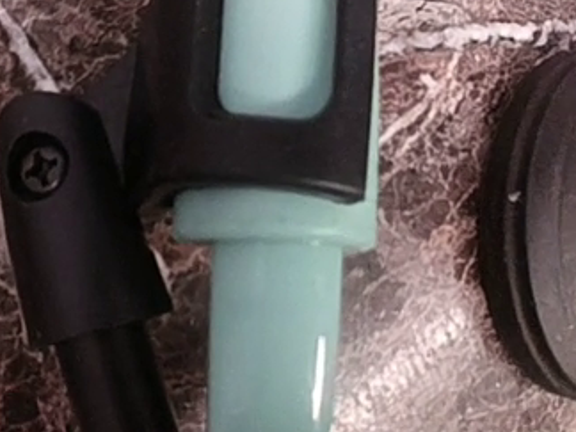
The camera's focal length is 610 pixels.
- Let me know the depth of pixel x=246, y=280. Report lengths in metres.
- It's 0.088 m away.
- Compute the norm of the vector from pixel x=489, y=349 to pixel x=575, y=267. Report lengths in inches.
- 1.3 in or so.
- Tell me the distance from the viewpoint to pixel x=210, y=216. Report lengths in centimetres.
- Pixel x=210, y=216 sits about 8.5 cm away.
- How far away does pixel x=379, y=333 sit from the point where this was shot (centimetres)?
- 14.9 cm from the camera.
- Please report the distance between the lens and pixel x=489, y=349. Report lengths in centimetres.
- About 16.4 cm.
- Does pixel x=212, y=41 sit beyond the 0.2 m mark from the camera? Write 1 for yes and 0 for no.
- 0
